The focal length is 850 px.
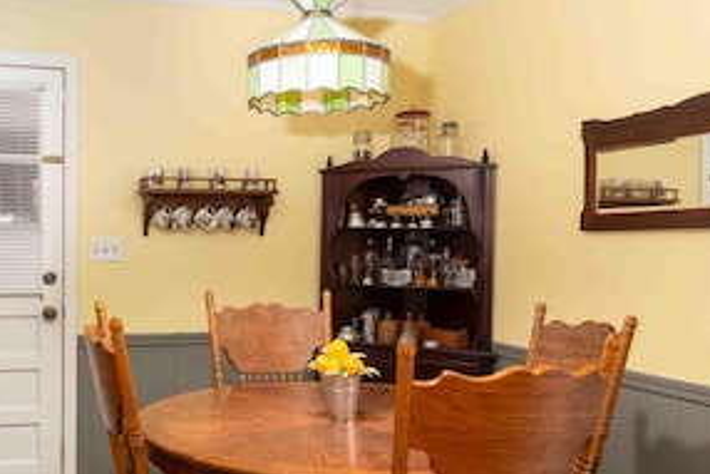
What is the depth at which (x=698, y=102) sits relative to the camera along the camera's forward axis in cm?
294

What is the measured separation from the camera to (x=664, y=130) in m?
3.07

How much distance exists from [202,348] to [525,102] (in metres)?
1.75

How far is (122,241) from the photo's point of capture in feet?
12.5

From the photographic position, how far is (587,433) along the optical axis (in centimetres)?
173

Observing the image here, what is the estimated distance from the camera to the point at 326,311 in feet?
10.6

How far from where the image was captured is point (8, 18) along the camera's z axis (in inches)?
144

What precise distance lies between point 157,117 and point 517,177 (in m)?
1.60

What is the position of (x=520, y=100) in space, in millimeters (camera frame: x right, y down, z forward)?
(653, -551, 3820)

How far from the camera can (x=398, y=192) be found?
419 cm

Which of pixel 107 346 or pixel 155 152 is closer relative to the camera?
pixel 107 346

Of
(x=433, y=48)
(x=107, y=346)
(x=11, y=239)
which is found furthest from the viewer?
(x=433, y=48)

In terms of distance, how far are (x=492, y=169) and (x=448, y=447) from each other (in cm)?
245

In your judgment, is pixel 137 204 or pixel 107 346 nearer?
pixel 107 346

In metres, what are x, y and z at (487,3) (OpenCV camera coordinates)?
(0.55, -1.01, 4.06)

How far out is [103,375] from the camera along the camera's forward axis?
1.98m

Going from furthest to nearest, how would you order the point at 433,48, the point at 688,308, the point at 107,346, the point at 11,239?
the point at 433,48, the point at 11,239, the point at 688,308, the point at 107,346

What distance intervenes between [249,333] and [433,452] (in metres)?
1.60

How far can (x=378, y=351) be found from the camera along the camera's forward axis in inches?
156

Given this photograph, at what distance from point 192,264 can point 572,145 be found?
5.50 feet

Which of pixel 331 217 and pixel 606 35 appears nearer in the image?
pixel 606 35

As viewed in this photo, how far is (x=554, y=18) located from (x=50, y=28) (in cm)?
210

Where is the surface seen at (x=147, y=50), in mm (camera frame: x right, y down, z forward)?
(-956, -852, 3905)
